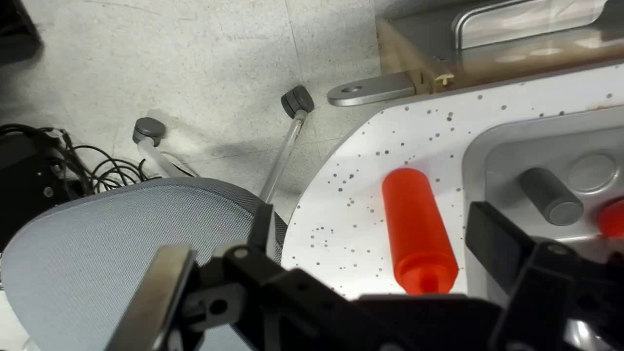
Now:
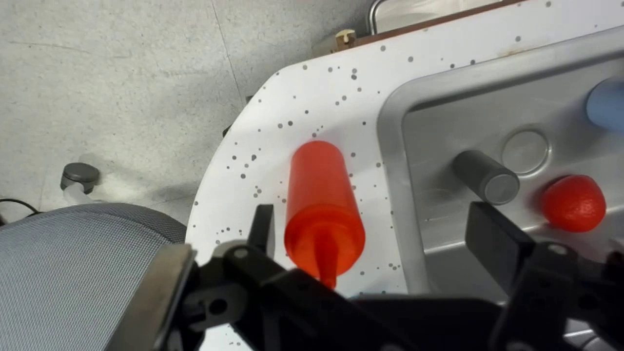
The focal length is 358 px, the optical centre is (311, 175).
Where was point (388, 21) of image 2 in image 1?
[474, 36]
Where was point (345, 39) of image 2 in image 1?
[444, 82]
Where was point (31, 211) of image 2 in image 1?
[106, 158]
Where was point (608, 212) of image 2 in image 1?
out of view
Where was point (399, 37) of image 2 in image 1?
[496, 89]
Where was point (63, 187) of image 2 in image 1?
[136, 141]
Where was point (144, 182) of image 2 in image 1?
[205, 138]
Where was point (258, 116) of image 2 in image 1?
[360, 145]
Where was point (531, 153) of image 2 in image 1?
[597, 174]
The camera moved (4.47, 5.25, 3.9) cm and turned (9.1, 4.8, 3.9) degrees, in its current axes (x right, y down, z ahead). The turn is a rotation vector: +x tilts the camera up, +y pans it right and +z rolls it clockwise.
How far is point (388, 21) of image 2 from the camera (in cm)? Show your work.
In image 1: (474, 36)
Lens distortion: small
With the camera's turn undone = (474, 36) rotated by (-9.1, -4.8, -3.9) degrees = (425, 93)
Parallax in y = 93 - 21 = 72 px
Pixels from centre = 93 - 175 = -82 px
Depth = (focal length * move down - pixels from centre * move ahead) / parallax = (358 * 5.25 - (-82) * 3.9) / 72 = (1879.5 - (-319.8)) / 72 = 2199.3 / 72 = 30.5 cm
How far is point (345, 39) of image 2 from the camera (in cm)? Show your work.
In image 1: (444, 82)
Lens distortion: small
With the camera's turn undone = (444, 82) rotated by (-9.1, -4.8, -3.9) degrees = (403, 135)
Parallax in y = 135 - 39 = 96 px
Pixels from centre = 135 - 175 = -40 px
Depth = (focal length * move down - pixels from centre * move ahead) / parallax = (358 * 5.25 - (-40) * 3.9) / 96 = (1879.5 - (-156)) / 96 = 2035.5 / 96 = 21.2 cm
